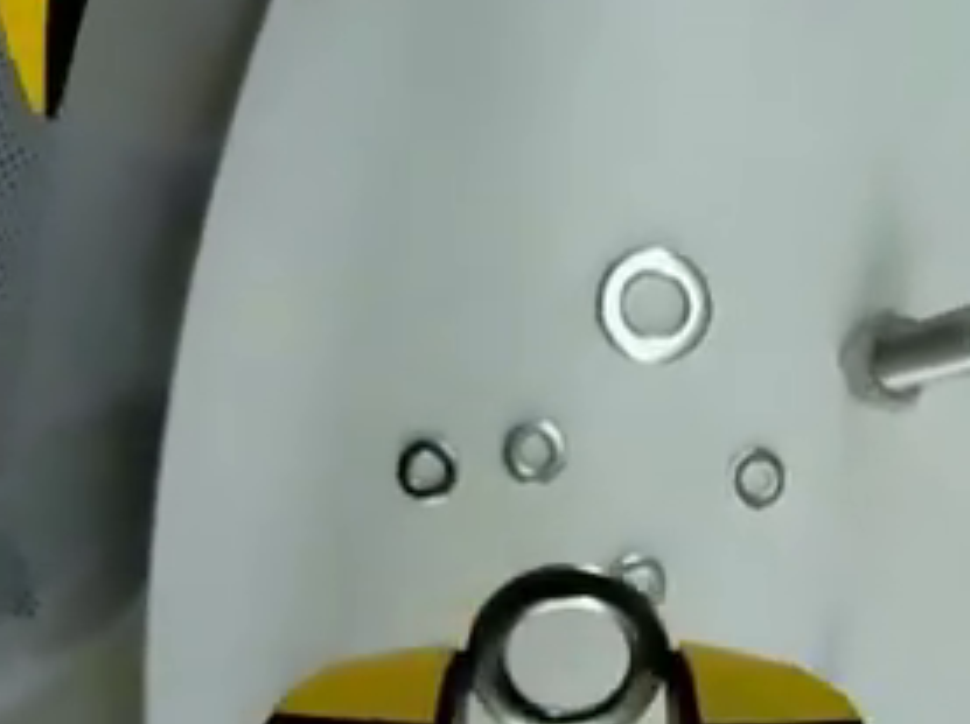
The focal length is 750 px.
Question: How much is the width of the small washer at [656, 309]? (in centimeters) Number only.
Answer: 3.6

